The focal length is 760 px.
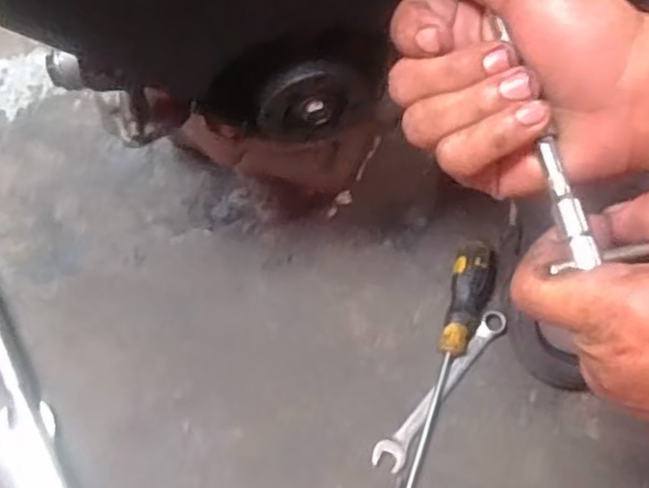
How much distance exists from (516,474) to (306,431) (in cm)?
17.1

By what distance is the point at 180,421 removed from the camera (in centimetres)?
59.6

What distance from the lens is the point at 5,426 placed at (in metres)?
0.582

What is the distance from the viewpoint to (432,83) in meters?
0.319

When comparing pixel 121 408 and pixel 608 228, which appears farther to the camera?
pixel 121 408

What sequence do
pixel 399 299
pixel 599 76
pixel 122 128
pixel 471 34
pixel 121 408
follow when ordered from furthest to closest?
pixel 399 299 → pixel 121 408 → pixel 122 128 → pixel 471 34 → pixel 599 76

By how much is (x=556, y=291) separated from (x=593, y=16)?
0.107 meters

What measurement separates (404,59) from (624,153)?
99 millimetres

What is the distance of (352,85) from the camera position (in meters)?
0.470

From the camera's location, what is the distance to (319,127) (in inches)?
19.51

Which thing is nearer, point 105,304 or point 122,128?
point 122,128

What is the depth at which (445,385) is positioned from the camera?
62.7 cm

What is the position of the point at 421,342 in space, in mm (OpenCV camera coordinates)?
(82, 83, 641)

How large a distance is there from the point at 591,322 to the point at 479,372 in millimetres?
372

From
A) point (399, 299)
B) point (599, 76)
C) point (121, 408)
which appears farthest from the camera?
point (399, 299)

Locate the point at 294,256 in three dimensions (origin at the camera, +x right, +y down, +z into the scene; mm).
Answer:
(-27, 11, 670)

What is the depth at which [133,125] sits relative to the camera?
1.535ft

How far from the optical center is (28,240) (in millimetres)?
659

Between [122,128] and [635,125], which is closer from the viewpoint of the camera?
[635,125]

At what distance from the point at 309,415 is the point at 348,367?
0.053 meters

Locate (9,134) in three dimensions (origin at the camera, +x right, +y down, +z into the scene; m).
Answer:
(-0.290, -0.101, 0.693)

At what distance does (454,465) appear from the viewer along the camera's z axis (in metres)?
0.602

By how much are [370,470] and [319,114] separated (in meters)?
0.285
